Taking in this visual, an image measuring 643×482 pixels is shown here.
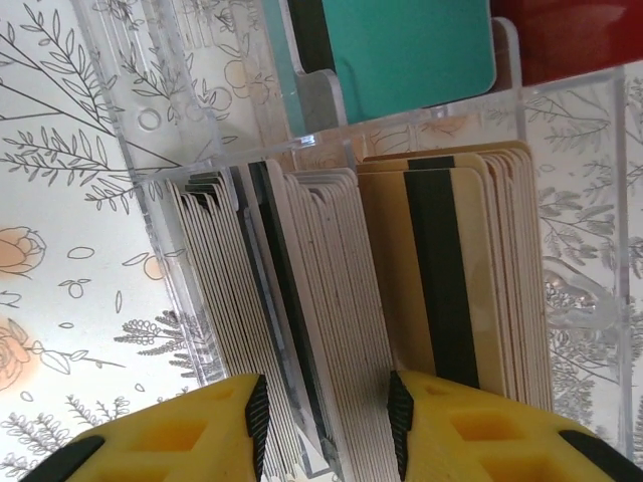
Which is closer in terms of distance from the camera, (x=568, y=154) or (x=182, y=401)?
(x=182, y=401)

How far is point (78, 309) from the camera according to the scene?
142mm

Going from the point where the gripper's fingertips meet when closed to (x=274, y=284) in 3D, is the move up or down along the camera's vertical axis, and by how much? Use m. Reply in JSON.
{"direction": "up", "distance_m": 0.025}

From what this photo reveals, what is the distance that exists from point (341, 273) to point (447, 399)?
3.3cm

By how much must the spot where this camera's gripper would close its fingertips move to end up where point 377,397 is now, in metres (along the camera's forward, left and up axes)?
(0.000, -0.011, -0.002)

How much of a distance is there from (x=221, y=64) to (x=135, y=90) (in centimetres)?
3.1

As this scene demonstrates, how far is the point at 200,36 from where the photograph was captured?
0.451 feet

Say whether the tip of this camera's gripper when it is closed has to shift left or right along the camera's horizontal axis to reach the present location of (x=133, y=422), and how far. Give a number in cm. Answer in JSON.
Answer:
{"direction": "left", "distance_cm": 3.5}

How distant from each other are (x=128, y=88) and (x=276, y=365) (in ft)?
0.347

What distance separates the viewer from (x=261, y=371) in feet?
0.335

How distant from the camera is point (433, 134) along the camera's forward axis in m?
0.170

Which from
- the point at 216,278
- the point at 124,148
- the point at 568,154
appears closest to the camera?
the point at 216,278

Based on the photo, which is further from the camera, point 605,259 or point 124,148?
point 605,259

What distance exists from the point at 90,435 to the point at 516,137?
0.193 metres

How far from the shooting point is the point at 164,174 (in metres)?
0.142

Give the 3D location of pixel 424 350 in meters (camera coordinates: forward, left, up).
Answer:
(0.097, -0.025, -0.027)

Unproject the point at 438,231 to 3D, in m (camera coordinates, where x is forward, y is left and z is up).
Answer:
(0.083, -0.024, 0.002)

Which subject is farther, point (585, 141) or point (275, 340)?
point (585, 141)

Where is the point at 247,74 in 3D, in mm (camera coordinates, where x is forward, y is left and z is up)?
(144, 28, 61)

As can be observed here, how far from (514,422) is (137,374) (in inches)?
5.40

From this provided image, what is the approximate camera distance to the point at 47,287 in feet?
0.451

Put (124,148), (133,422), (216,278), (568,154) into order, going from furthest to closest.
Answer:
(568,154) > (124,148) > (216,278) > (133,422)

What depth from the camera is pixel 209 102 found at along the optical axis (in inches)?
5.59

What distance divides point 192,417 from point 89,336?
0.317ft

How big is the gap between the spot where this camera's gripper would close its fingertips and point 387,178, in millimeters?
52

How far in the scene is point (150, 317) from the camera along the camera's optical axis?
0.149m

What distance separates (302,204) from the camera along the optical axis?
0.080 meters
